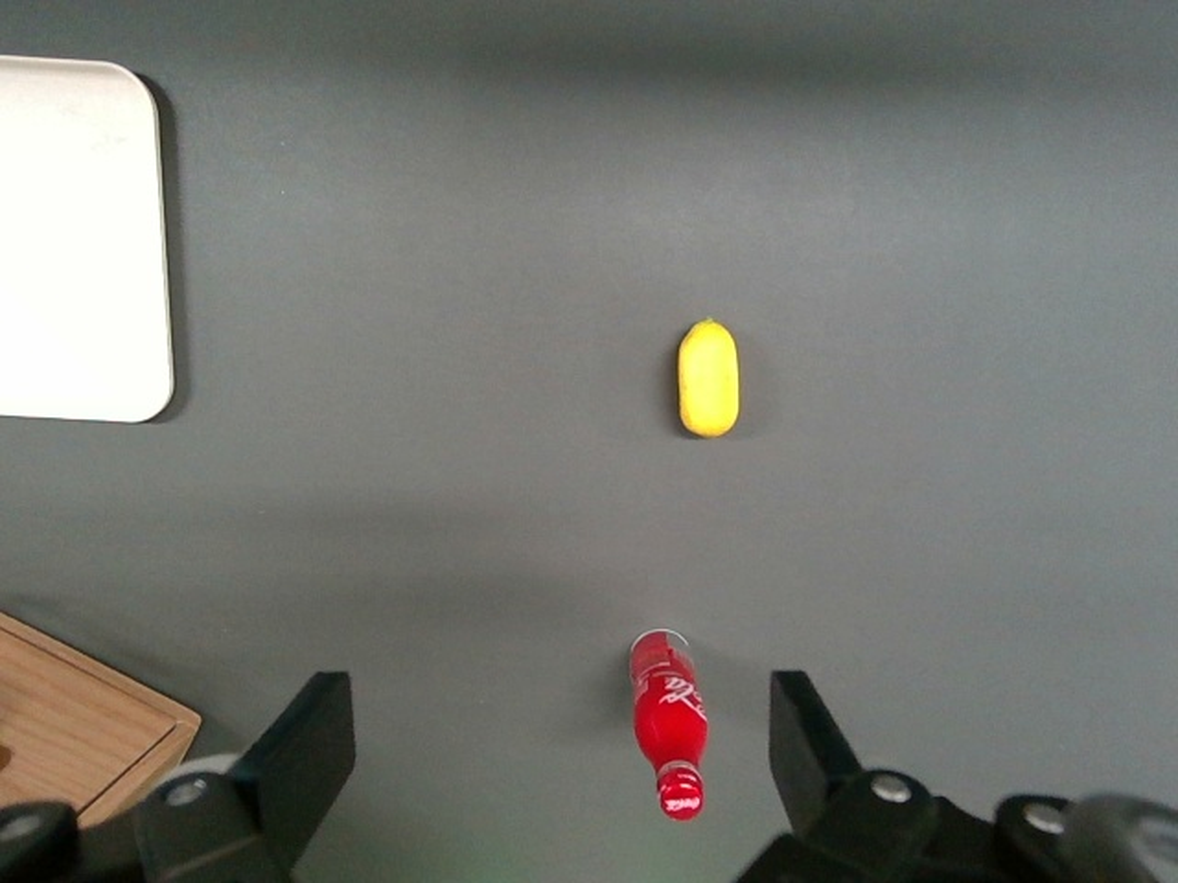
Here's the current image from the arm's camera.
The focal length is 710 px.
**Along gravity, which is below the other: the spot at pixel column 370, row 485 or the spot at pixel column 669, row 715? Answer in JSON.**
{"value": "spot at pixel column 370, row 485"}

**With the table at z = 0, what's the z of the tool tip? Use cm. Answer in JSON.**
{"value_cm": 42.8}

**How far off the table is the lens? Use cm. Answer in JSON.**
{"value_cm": 57.2}

